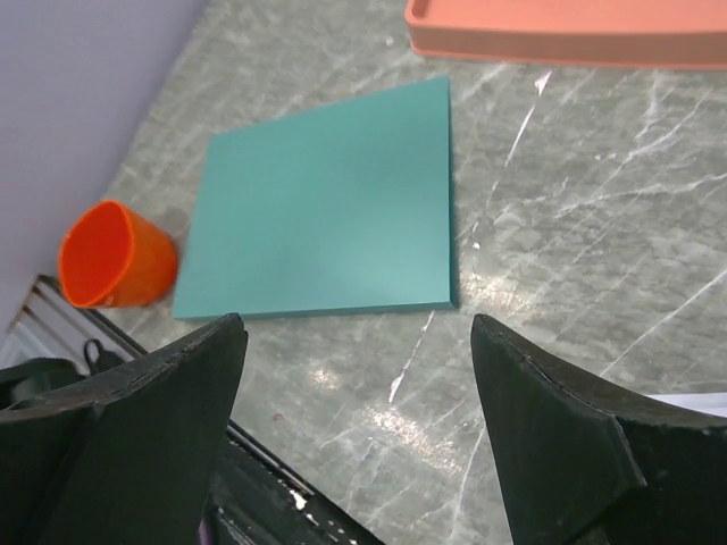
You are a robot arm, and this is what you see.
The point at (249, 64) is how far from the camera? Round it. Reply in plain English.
From where the picture was taken, the point at (249, 64) is about 0.57 m away.
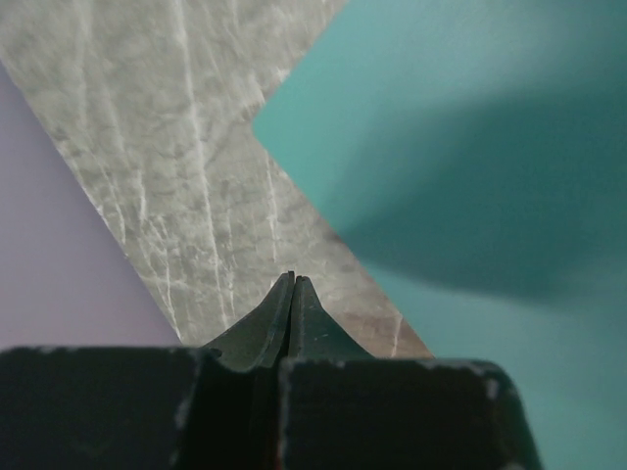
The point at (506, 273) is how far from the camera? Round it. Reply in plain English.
From where the picture was taken, the point at (506, 273) is about 0.14 m away.
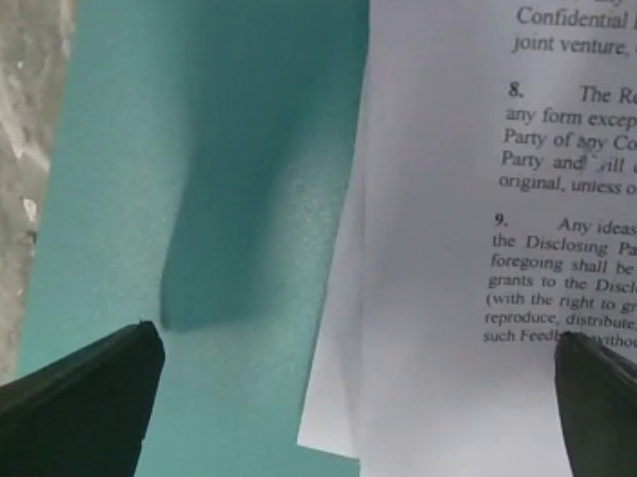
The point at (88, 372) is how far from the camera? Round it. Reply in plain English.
From where the picture was taken, the point at (88, 372) is about 0.12 m away.
